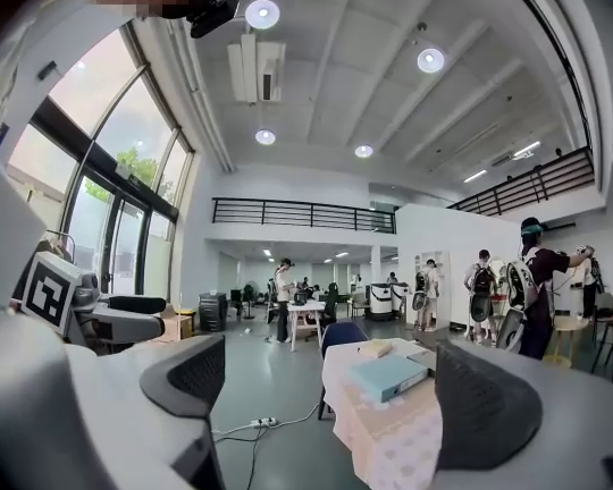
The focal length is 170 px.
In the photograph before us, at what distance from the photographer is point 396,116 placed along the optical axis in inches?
166.97

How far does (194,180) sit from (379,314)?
580.4 cm

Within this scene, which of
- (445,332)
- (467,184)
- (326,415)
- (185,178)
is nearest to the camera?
(326,415)

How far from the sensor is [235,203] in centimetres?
504.0

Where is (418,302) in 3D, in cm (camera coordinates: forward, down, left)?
(315.7, 124.7, -243.5)

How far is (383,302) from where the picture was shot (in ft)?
13.893

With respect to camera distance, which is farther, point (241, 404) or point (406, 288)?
point (406, 288)

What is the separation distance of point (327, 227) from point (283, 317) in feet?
9.849

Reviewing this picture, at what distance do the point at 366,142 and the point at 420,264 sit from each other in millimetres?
4694

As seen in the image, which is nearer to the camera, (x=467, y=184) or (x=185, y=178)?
(x=185, y=178)

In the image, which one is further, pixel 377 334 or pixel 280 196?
pixel 280 196

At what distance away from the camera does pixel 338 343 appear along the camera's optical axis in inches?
51.68

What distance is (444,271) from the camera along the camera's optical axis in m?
3.229

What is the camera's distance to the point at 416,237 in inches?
174.48

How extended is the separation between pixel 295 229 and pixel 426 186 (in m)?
5.918

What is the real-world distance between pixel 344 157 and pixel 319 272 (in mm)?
5598

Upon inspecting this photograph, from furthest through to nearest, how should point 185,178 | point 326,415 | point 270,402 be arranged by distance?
1. point 185,178
2. point 270,402
3. point 326,415

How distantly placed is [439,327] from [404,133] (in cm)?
609.2

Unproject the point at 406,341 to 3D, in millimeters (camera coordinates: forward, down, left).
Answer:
(1062, 747, -761)

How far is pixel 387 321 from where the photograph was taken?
4.084m

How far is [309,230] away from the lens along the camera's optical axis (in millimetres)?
5075

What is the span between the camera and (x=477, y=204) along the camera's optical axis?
3.694 m

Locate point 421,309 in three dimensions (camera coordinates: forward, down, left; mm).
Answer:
(3120, 1406, -2524)
